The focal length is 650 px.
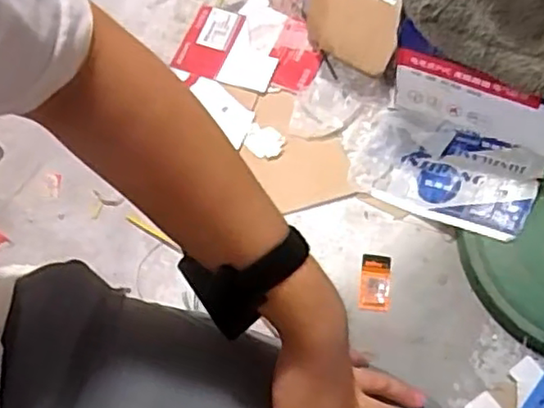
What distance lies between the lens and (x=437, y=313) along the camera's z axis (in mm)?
1100

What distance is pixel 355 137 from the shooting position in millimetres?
1239

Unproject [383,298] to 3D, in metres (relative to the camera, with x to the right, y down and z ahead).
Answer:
(0.188, 0.160, 1.091)

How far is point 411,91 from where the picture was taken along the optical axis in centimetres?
122.0

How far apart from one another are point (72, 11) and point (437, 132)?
3.088 ft

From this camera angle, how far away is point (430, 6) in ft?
3.15

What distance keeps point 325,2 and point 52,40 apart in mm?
977

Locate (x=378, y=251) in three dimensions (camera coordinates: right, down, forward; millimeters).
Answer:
(189, 84, 1147)

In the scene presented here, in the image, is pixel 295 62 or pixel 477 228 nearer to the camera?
pixel 477 228

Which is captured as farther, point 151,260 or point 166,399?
point 151,260

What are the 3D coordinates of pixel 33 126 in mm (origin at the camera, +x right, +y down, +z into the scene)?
(-418, -135, 1154)

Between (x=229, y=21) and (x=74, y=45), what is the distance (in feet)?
3.40

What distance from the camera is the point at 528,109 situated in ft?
3.64

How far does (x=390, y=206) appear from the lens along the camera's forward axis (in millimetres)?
1173

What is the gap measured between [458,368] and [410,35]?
565mm

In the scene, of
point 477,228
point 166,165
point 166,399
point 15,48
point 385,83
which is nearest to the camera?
point 15,48

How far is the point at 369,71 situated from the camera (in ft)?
3.99

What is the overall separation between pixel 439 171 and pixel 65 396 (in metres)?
0.87

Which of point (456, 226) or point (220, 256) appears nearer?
point (220, 256)

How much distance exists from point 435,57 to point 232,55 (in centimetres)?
40.5

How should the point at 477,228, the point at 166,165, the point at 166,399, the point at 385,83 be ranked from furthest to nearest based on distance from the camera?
the point at 385,83 → the point at 477,228 → the point at 166,399 → the point at 166,165

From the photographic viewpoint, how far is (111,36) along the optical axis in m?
0.38

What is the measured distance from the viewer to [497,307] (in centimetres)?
107.6
